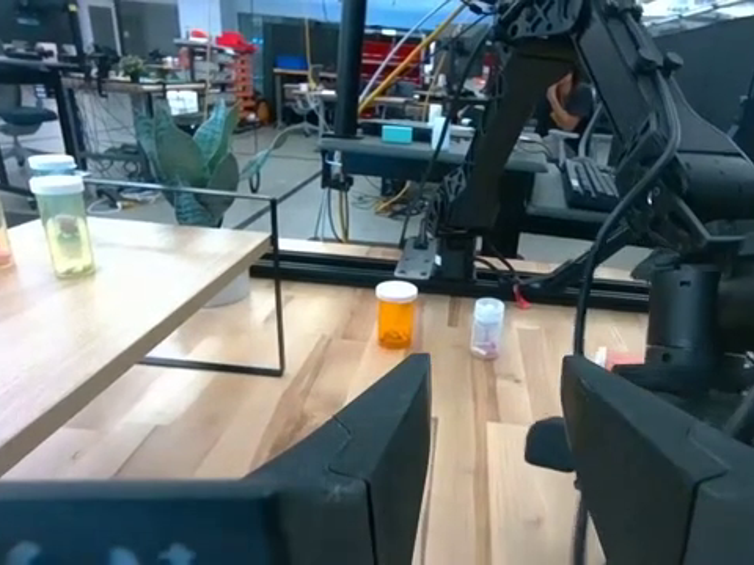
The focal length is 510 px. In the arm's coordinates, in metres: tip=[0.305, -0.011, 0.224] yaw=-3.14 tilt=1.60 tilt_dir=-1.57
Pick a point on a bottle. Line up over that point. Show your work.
Bottle: pixel (487, 313)
Where the gripper would land: below the picture
Gap right in the picture ≈ 0.042 m
Gap up in the picture ≈ 0.416 m
Picture right, in the arm's axes = (cos(yaw), sin(yaw)) = (cos(-3.14), sin(-3.14)) = (-1.000, -0.002)
Picture up, in the arm's axes = (-sin(yaw), cos(yaw)) = (0.002, -1.000)
Move = gap right * picture right + gap up * picture up = 0.042 * (-1.000, -0.002) + 0.416 * (0.002, -1.000) = (-0.041, -0.416) m
Goal = tip + move = (0.305, -0.011) + (-0.041, -0.416) = (0.264, -0.427) m
Distance to move = sqrt((-0.041)^2 + (-0.416)^2) = 0.418 m
Lined up before the move (within 0.02 m)? 0.418 >= 0.02, so no
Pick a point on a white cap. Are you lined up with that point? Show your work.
White cap: pixel (396, 291)
Where the gripper would land: below the picture
Gap right in the picture ≈ -0.059 m
Gap up in the picture ≈ 0.425 m
Picture right, in the arm's axes = (cos(yaw), sin(yaw)) = (cos(-3.14), sin(-3.14)) = (-1.000, -0.002)
Picture up, in the arm's axes = (-sin(yaw), cos(yaw)) = (0.002, -1.000)
Move = gap right * picture right + gap up * picture up = -0.059 * (-1.000, -0.002) + 0.425 * (0.002, -1.000) = (0.060, -0.425) m
Goal = tip + move = (0.305, -0.011) + (0.060, -0.425) = (0.365, -0.436) m
Distance to move = sqrt(0.060^2 + (-0.425)^2) = 0.429 m
Lined up (within 0.02 m)? 0.429 >= 0.02, so no
